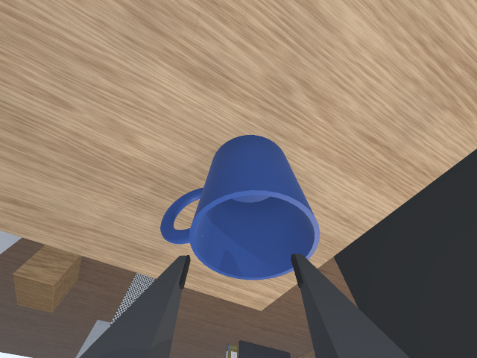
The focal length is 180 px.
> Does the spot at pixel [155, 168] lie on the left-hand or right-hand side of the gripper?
Left.
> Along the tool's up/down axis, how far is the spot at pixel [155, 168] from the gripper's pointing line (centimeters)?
Up: 0.8 cm.
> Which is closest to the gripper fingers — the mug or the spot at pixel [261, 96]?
The mug.
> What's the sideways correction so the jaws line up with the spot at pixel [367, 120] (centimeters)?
Right: 11.0 cm.
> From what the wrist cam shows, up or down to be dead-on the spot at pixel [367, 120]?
Up.
